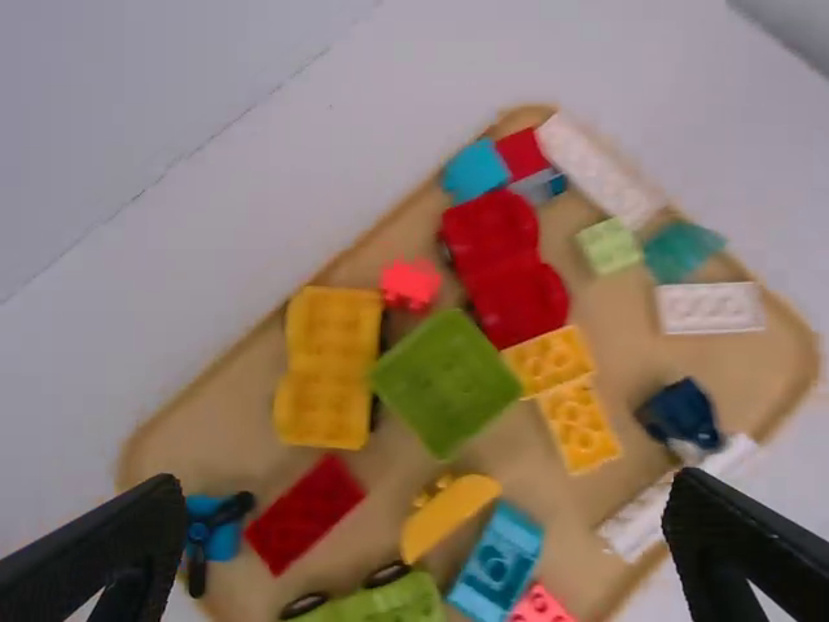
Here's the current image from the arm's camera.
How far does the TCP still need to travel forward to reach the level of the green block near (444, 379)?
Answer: about 7 in
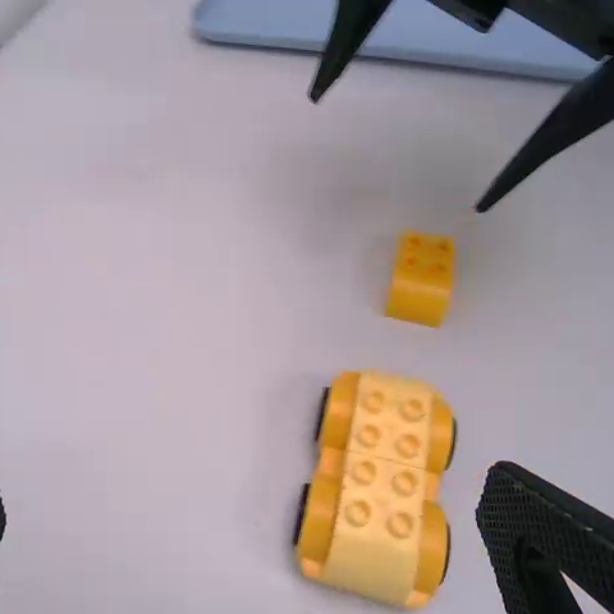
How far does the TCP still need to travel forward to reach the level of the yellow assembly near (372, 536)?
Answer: about 2 in
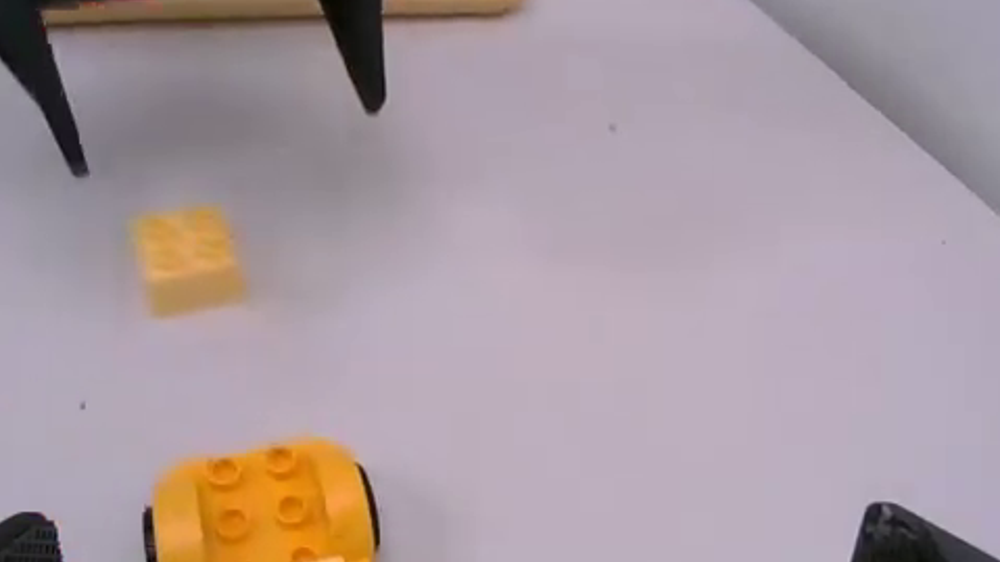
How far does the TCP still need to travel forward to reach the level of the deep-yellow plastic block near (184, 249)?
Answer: about 8 in
